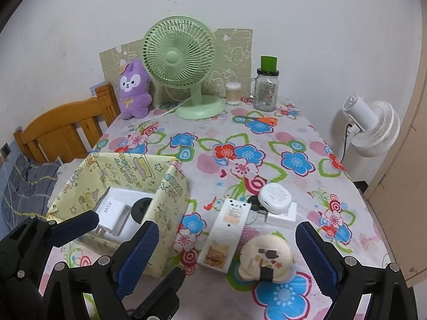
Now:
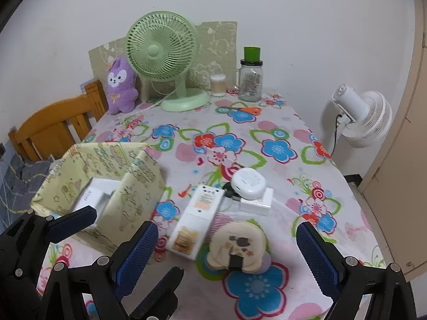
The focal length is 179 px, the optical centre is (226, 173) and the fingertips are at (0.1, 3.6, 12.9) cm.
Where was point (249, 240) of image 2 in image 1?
[277, 252]
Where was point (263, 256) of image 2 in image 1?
[290, 267]
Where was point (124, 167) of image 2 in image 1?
[148, 179]
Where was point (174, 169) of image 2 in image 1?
[198, 181]
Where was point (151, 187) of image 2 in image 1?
[179, 201]
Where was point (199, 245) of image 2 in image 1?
[230, 258]
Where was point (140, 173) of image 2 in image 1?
[171, 188]
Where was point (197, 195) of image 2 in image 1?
[225, 209]
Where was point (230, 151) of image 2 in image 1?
[252, 163]
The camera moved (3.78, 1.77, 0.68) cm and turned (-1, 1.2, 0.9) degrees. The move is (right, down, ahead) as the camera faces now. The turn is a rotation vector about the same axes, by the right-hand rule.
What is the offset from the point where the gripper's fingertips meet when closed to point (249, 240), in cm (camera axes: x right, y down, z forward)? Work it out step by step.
In image 1: (277, 252)
Lens distortion: too large to triangulate
Depth ≈ 21.9 cm
Right of the camera ≈ 2.9 cm
Down from the camera ≈ 8.7 cm
Offset = (right, down, depth) - fingertips = (2.9, 8.7, 21.9) - (0.1, 3.6, 12.9) = (2.8, 5.1, 9.0) cm
Is that point where the fingertips would close? no
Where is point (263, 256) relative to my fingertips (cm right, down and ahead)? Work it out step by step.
In image 1: (290, 267)
Lens distortion: too large to triangulate
Depth ≈ 20.7 cm
Right of the camera ≈ 4.6 cm
Down from the camera ≈ 10.5 cm
Offset = (right, down, depth) - fingertips = (4.6, 10.5, 20.7) - (0.1, 3.6, 12.9) = (4.5, 6.9, 7.8) cm
Is that point where the fingertips would close? no
